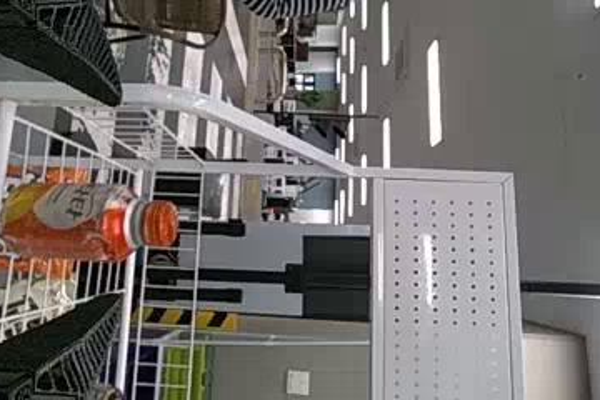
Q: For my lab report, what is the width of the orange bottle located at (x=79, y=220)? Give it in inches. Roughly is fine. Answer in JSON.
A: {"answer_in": 2}
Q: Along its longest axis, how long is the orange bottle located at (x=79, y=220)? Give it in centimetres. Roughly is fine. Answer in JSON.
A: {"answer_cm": 13}
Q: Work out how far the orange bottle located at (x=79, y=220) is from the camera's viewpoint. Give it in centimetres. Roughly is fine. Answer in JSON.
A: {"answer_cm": 27}
